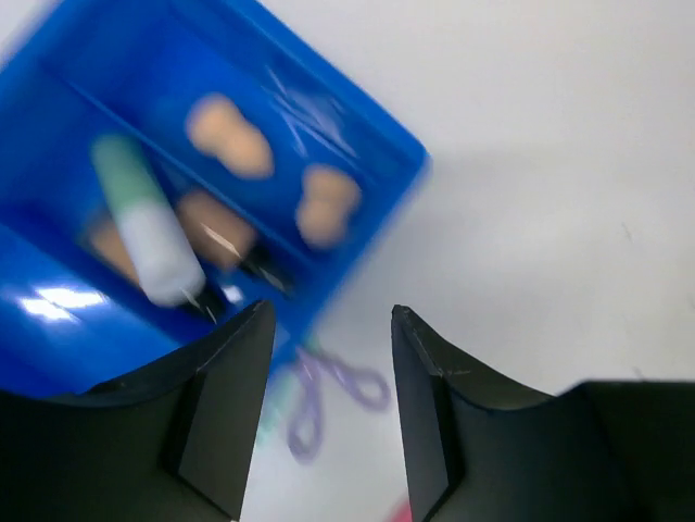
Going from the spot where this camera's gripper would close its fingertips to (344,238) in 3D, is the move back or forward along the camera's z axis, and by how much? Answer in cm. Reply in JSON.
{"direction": "forward", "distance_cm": 13.8}

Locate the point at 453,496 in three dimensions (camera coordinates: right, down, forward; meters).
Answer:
(0.017, 0.038, 0.070)

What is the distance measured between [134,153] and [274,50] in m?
0.103

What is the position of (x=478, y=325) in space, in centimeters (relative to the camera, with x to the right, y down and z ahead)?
(10.5, 4.9, 34.1)

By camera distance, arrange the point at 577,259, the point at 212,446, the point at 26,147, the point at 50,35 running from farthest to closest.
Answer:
the point at 577,259
the point at 26,147
the point at 50,35
the point at 212,446

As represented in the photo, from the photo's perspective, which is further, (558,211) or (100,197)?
(558,211)

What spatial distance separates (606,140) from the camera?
359 millimetres

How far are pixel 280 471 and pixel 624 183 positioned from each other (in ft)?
1.208

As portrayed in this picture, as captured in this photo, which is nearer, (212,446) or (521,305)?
(212,446)

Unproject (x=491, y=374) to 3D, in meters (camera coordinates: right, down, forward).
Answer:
(0.029, 0.022, 0.085)

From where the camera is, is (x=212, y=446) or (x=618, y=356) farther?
(x=618, y=356)

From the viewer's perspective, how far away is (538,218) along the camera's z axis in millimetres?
348

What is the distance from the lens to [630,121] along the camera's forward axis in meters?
0.363

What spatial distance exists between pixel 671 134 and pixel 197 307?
420 mm

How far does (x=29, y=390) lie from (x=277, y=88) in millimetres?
248

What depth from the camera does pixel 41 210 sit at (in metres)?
0.275

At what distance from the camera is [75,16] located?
219 millimetres

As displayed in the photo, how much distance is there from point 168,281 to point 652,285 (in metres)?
0.393

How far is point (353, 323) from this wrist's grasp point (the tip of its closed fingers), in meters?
0.174

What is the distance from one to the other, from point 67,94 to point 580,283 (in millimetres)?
397

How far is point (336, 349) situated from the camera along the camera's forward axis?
319 mm

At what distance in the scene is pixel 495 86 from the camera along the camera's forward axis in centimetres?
33.8

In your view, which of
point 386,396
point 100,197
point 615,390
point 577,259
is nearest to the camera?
point 615,390

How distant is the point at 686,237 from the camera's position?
378mm

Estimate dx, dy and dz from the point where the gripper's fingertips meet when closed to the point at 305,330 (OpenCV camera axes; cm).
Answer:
(-1.7, 2.0, 9.0)

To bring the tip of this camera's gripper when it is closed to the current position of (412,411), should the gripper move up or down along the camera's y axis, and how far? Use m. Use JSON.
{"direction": "down", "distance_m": 0.018}

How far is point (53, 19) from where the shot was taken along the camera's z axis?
0.213m
